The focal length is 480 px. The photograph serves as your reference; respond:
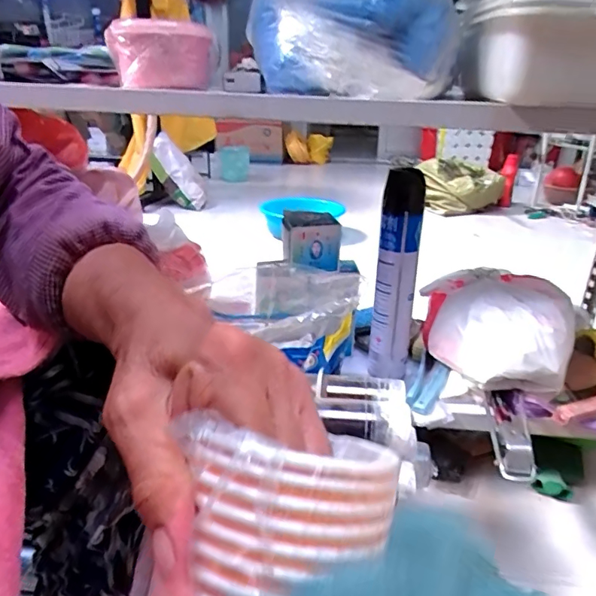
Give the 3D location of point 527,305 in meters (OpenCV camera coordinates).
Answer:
(0.353, 0.012, 0.741)

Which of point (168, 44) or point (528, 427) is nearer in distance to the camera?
point (168, 44)

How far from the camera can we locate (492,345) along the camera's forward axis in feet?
2.358

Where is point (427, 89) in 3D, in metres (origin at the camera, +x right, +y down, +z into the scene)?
(0.180, -0.289, 0.666)

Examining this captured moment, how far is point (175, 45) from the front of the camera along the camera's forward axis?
0.609m

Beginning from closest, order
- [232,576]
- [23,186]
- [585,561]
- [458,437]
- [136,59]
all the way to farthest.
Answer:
[232,576] → [23,186] → [136,59] → [585,561] → [458,437]

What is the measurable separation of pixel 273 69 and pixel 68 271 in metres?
0.469

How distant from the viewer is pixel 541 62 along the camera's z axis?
21.90 inches

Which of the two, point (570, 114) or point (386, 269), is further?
point (386, 269)

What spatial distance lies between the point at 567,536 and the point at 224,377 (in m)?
0.772

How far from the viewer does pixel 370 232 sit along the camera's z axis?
7.753ft

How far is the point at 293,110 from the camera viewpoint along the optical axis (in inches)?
24.93

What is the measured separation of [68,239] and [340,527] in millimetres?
212

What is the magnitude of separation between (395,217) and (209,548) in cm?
62.6

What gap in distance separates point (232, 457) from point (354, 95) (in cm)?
53.7

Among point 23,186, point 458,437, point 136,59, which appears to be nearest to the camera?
point 23,186

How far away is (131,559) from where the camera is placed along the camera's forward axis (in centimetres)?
35.0

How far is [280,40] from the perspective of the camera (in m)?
0.630

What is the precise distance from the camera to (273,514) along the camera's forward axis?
0.158 m

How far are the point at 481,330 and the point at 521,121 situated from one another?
306mm

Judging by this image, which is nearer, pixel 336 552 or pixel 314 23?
pixel 336 552

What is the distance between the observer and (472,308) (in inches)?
29.97
